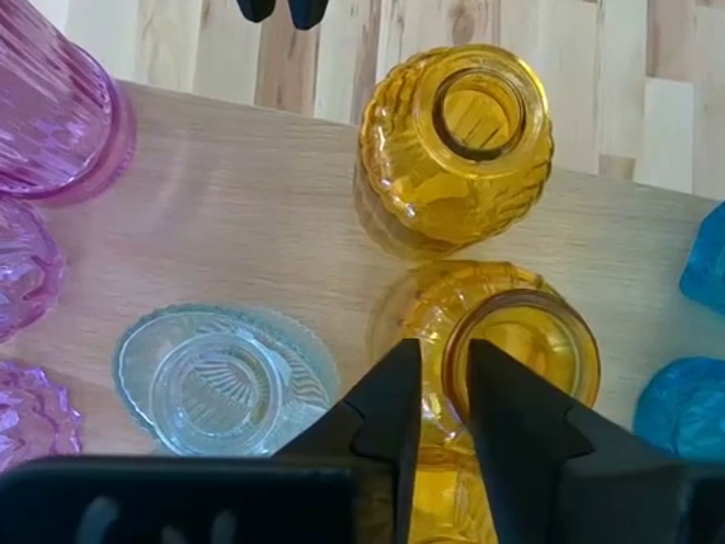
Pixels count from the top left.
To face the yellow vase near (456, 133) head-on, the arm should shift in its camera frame up.
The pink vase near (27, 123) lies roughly 14.6cm from the fingertips.
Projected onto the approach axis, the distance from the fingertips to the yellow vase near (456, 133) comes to 3.2cm.
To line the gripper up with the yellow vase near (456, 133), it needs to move 0.3cm right.
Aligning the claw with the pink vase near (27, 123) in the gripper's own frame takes 12.5cm left and 4.9cm up.
